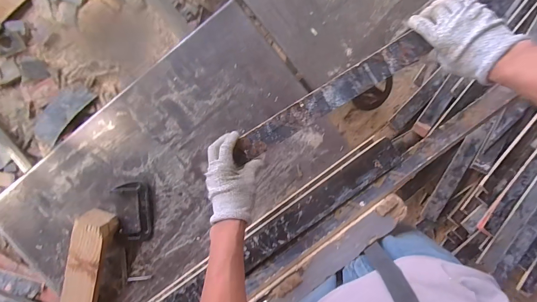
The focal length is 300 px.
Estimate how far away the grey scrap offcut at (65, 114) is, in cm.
71.6
